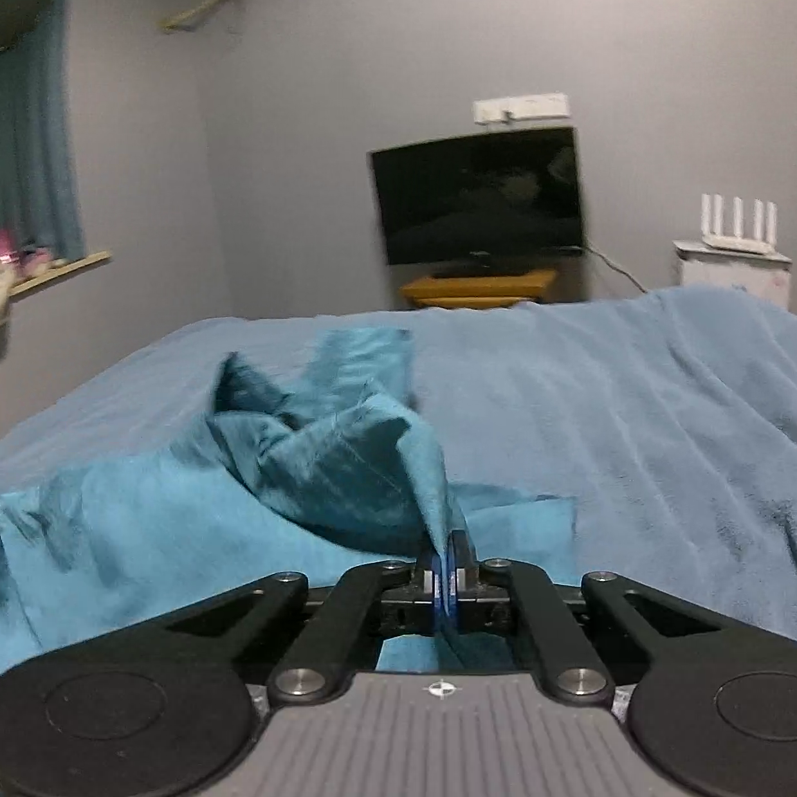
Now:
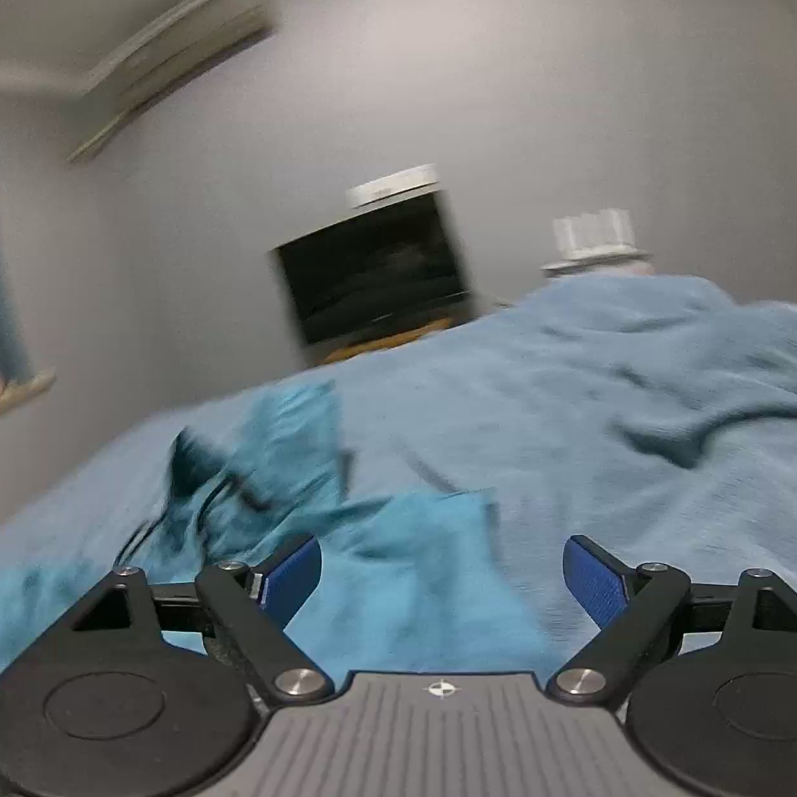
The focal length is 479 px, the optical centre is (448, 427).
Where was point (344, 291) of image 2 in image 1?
[443, 214]
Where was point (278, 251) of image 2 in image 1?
[375, 156]
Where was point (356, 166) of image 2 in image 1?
[481, 81]
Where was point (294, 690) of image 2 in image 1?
on the gripper
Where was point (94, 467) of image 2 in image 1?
[113, 387]
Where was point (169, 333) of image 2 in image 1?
[251, 220]
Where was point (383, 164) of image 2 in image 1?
[512, 85]
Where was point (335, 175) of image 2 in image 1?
[456, 86]
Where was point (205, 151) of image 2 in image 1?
[317, 38]
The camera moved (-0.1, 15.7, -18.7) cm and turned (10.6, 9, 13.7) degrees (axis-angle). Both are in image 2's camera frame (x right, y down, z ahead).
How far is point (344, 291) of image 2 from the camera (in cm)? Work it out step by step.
In image 1: (443, 214)
Lens distortion: too large to triangulate
Estimated depth ≈ 207.1 cm
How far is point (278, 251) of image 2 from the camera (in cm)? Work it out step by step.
In image 1: (375, 156)
Lens distortion: too large to triangulate
Estimated depth ≈ 204.5 cm
